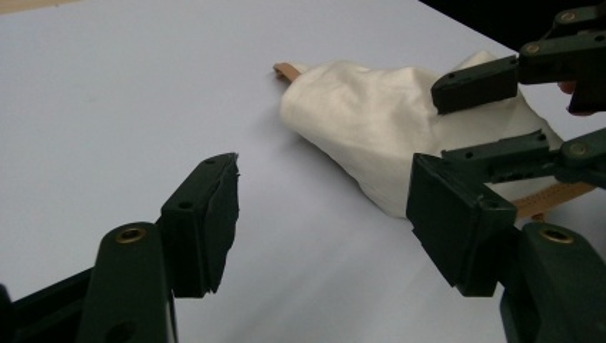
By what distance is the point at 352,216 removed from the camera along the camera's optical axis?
0.194 meters

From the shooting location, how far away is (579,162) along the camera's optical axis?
0.390 ft

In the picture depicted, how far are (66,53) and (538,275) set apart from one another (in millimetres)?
321

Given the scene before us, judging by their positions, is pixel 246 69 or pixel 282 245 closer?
pixel 282 245

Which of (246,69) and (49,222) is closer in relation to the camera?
(49,222)

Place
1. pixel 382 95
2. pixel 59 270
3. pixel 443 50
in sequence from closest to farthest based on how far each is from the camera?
pixel 59 270 → pixel 382 95 → pixel 443 50

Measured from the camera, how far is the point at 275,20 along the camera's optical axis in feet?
1.088

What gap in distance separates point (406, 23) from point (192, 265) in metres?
0.402

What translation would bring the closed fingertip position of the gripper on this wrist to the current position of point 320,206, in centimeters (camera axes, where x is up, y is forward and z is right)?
(-1.6, 8.2, 0.1)

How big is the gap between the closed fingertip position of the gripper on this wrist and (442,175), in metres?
0.039

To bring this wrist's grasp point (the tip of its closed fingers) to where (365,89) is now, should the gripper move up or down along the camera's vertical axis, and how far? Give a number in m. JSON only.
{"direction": "up", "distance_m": 0.057}

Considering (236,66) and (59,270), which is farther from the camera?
(236,66)

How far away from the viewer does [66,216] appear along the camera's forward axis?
0.539ft

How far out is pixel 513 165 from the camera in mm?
133

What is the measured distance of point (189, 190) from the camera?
0.256 ft

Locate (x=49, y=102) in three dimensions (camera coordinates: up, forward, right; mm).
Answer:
(48, 212, -174)

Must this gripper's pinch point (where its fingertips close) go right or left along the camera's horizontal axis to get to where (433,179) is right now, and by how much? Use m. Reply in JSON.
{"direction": "right", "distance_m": 0.027}

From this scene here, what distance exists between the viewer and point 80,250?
6.10 inches

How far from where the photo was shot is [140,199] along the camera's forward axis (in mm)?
178

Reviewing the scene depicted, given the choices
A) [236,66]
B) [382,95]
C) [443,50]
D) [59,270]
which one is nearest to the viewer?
[59,270]

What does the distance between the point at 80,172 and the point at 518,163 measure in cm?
23.0

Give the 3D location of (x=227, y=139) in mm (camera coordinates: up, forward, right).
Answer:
(22, 217, -51)

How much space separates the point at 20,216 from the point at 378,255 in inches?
7.64

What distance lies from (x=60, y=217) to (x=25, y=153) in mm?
56

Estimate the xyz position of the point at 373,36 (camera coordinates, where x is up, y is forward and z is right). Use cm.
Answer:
(15.1, 34.6, 8.1)

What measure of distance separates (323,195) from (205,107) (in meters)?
0.112

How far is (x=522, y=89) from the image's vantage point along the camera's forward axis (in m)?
0.327
